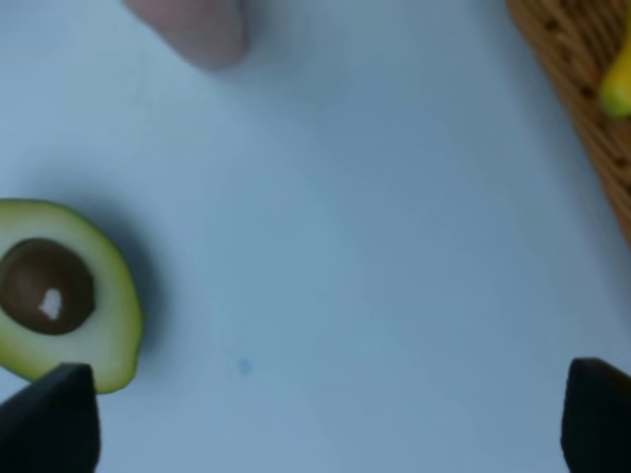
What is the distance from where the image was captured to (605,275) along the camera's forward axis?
11.39 inches

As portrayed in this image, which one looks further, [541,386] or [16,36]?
[541,386]

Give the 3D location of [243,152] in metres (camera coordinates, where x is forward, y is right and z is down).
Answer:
(0.266, -0.032, -0.040)

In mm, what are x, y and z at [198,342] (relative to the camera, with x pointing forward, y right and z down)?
(278, -55, 47)

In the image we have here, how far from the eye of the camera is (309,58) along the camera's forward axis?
0.861ft

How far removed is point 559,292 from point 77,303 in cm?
21.7

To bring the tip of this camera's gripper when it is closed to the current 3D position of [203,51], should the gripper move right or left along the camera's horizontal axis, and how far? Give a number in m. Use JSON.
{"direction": "left", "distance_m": 0.044}

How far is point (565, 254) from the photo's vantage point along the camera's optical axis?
0.29 metres

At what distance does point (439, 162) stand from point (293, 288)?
89 mm

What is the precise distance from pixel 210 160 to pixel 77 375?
170 millimetres

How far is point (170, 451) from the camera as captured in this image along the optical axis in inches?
11.26

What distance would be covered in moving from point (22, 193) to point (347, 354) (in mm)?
164

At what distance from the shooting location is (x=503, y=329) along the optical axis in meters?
0.29

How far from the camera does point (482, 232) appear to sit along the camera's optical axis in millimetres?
281

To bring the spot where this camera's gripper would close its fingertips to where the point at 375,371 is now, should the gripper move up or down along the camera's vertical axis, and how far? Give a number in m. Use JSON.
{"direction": "down", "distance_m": 0.032}

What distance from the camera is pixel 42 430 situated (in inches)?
3.68

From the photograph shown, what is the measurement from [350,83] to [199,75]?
0.07m

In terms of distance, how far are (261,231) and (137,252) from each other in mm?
57

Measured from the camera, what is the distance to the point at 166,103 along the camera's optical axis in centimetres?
26.0

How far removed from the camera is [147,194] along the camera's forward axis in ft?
0.87

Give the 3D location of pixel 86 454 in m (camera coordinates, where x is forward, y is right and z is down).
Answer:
(0.111, -0.042, 0.039)

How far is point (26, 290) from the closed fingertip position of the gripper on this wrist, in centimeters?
15.0

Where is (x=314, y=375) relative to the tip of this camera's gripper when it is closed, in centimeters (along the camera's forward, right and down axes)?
(16.6, -0.5, 3.4)

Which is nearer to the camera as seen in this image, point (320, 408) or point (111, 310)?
point (111, 310)

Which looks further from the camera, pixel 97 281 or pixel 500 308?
pixel 500 308
